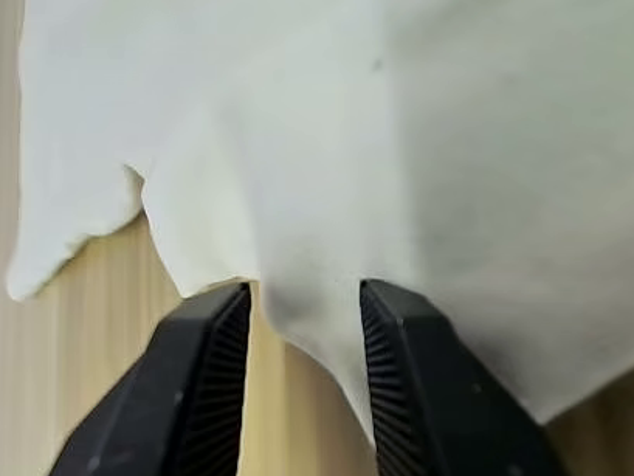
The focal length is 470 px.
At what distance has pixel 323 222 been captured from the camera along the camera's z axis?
0.112 metres

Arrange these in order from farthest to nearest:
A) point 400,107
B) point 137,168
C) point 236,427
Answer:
point 137,168 → point 400,107 → point 236,427

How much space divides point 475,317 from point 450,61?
60 millimetres

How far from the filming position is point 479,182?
10.4 cm

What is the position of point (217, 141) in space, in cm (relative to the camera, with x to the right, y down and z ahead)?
(-2.8, -2.7, 12.8)

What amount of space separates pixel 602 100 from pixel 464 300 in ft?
0.167

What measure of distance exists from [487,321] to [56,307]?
0.678 feet

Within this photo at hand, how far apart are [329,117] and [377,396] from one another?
0.225 ft

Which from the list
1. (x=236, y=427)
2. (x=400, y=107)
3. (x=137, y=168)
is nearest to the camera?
(x=236, y=427)

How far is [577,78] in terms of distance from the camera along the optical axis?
10.4cm

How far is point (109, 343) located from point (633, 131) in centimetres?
18.6

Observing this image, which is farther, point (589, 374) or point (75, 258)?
point (75, 258)

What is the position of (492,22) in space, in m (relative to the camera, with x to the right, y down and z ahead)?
(0.040, -0.049, 0.110)

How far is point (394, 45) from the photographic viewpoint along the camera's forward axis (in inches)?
4.57

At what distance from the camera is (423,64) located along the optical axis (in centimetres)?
11.4

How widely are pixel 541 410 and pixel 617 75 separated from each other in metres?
0.070

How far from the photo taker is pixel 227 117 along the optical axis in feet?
0.422

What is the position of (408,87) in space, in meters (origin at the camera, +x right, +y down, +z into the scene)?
(0.022, -0.036, 0.114)

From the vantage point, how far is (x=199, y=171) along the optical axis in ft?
0.433

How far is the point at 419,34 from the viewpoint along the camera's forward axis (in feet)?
0.375

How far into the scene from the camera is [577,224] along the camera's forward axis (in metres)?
0.099

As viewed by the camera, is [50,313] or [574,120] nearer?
[574,120]

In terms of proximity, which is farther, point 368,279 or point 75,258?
point 75,258
